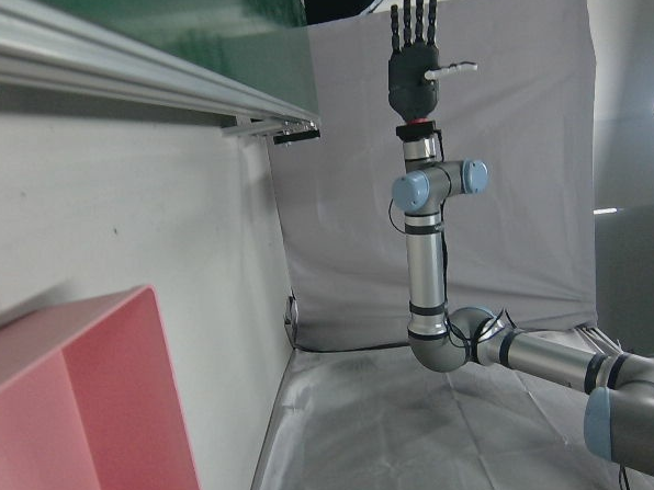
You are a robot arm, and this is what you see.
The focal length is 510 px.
**The spot at (x=431, y=59) from the spot at (x=110, y=422), distance?
A. 40.1 cm
B. 81.2 cm**
B. 81.2 cm

**Camera-to-spot at (x=173, y=263) range?
A. 167.4 cm
B. 77.5 cm**
B. 77.5 cm

**From the camera, how far is the spot at (x=323, y=112)?
A. 1124.6 cm
B. 146.3 cm
C. 288.7 cm
D. 569.8 cm**
B. 146.3 cm

**Give the depth of the spot at (x=8, y=161) relative to the camera.
A. 43.1 cm
B. 66.3 cm**
A. 43.1 cm

**I want to know how far the spot at (x=485, y=352) is from the camera.
A. 218.8 cm
B. 103.2 cm
C. 48.7 cm
D. 463.8 cm**
B. 103.2 cm

**Depth-wise, which is further back, the spot at (x=110, y=422) or the spot at (x=431, y=59)?
A. the spot at (x=431, y=59)
B. the spot at (x=110, y=422)**
A. the spot at (x=431, y=59)

**Measure how far the spot at (x=323, y=112) and the spot at (x=173, y=263) are from each other.
A. 144.4 cm
B. 435.0 cm
C. 250.7 cm
D. 83.2 cm**
D. 83.2 cm

**What depth would a depth sensor at the camera report for the spot at (x=437, y=40)?
A. 138.9 cm
B. 85.8 cm**
A. 138.9 cm

